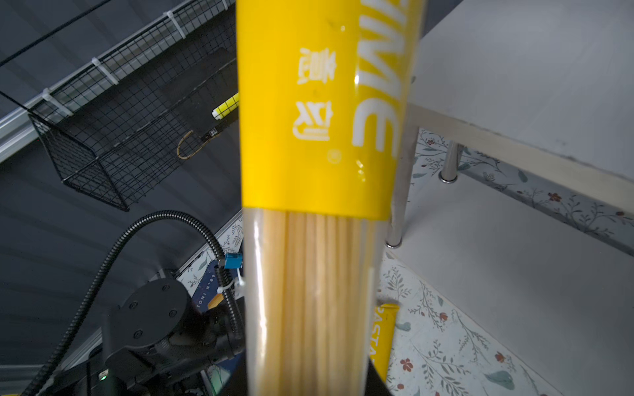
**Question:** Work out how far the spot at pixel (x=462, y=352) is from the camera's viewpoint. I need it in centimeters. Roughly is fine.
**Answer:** Around 33 centimeters.

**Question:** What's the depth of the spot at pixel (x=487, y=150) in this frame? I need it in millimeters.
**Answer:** It's 129 millimeters away.

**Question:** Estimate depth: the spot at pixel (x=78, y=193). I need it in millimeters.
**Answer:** The spot at pixel (x=78, y=193) sits about 392 millimeters away.

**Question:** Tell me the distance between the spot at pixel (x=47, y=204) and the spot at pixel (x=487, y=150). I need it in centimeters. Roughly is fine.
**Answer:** I get 59 centimeters.

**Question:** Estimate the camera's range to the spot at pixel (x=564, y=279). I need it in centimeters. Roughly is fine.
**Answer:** 30 centimeters from the camera.

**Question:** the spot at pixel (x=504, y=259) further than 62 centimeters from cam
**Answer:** no

